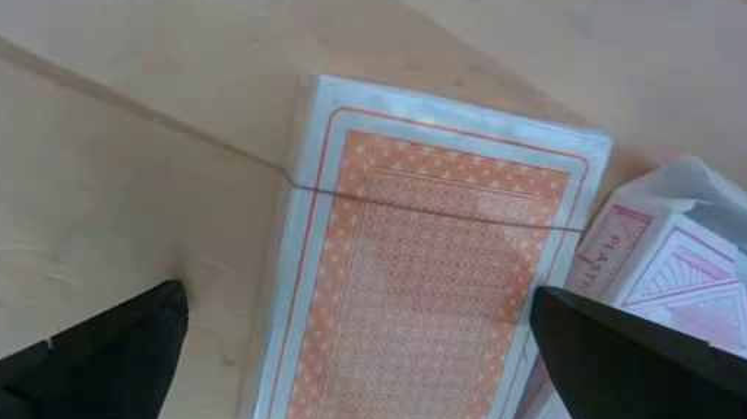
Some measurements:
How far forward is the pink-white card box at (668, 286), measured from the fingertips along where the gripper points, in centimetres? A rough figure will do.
1 cm
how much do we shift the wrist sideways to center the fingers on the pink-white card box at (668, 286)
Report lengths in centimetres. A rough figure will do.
8 cm to the right
